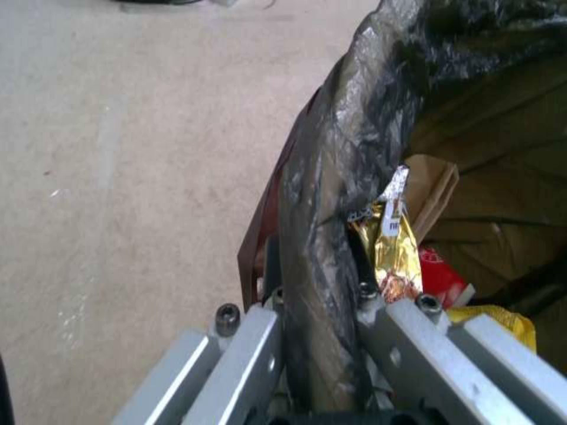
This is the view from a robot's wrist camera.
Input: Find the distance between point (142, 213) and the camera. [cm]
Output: 52 centimetres.
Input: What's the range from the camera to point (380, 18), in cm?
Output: 12 centimetres.
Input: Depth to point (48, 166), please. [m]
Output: 0.56 metres.
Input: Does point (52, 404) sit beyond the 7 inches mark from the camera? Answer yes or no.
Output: Yes.
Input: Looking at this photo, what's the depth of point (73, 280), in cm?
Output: 45 centimetres.
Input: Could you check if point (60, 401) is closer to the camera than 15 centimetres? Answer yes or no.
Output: No.
